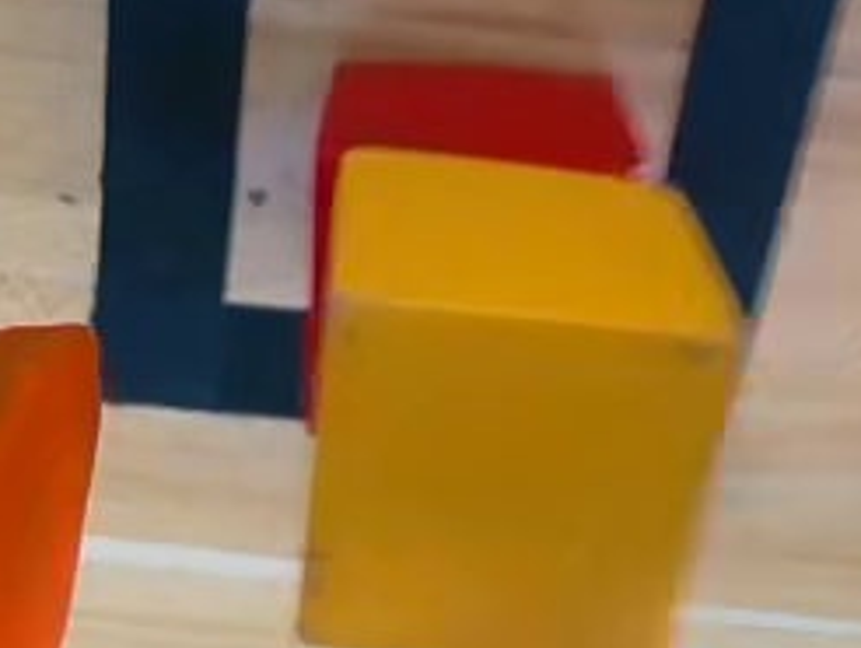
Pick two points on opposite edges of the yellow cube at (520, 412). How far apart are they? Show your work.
True span ≈ 3.8 cm
Edges: (320, 393), (720, 431)
Apparent span = √((720 - 320)² + (431 - 393)²) = 402 px
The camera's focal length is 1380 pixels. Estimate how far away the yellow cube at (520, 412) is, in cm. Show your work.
Distance from the camera = focal length · true span / apparent span = 1380 · 3.8 / 402 = 13.0 cm
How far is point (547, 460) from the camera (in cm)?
13.0
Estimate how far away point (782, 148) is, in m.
0.201
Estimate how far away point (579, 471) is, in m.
0.130
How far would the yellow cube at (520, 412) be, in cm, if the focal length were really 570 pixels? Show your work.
Distance from the camera = focal length · true span / apparent span = 570 · 3.8 / 402 = 5.4 cm
